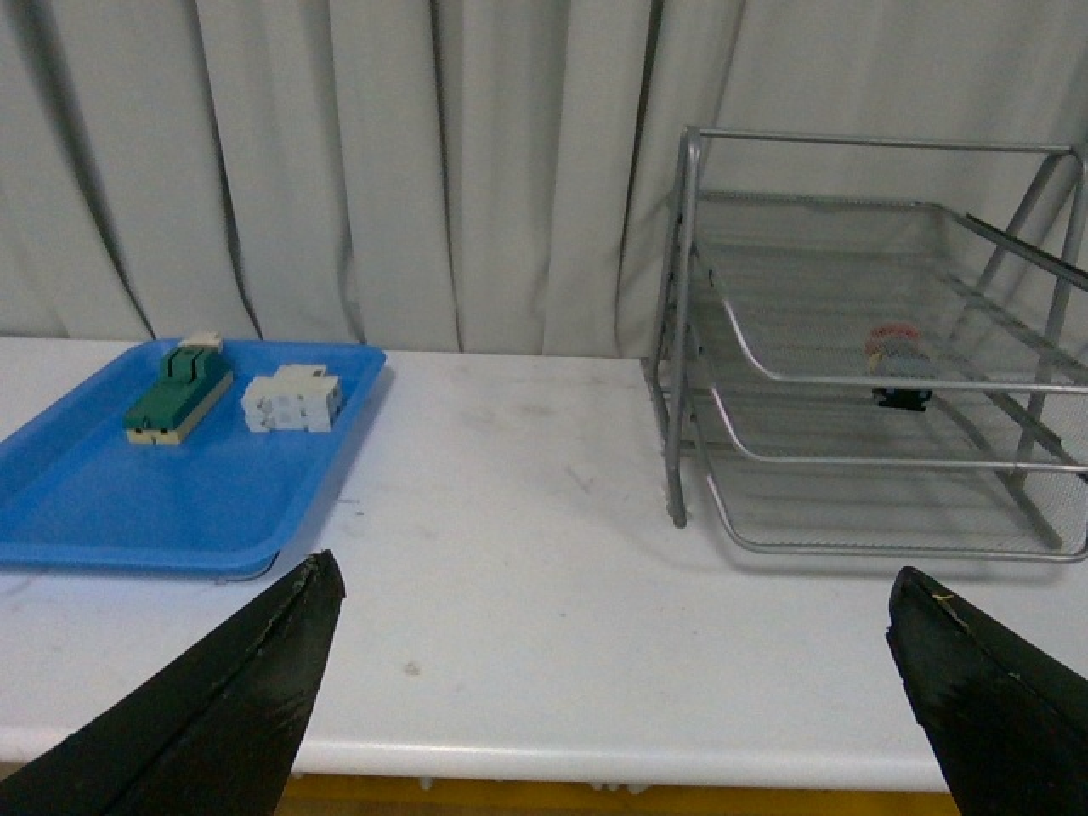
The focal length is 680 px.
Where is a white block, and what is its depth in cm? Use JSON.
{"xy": [293, 402], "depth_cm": 59.5}
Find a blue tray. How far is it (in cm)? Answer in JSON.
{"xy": [102, 493], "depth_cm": 52.6}
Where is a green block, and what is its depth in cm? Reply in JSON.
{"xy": [175, 396], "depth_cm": 59.7}
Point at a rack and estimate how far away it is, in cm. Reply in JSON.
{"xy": [850, 509], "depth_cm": 52.9}
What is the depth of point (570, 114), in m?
0.59
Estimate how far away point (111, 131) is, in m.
0.62
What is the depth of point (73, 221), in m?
0.65
